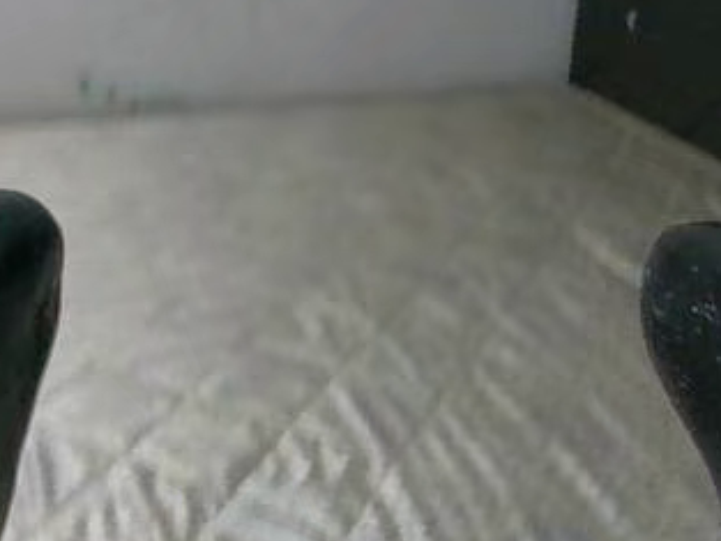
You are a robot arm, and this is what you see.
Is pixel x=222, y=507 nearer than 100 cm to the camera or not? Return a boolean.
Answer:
true
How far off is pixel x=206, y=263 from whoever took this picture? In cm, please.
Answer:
approximately 103.4 cm
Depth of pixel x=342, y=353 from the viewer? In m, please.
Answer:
approximately 0.899 m
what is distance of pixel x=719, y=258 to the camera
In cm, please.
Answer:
approximately 9.2 cm
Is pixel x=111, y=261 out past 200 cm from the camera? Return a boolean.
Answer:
false
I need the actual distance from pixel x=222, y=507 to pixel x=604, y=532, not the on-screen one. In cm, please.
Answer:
approximately 28.3 cm
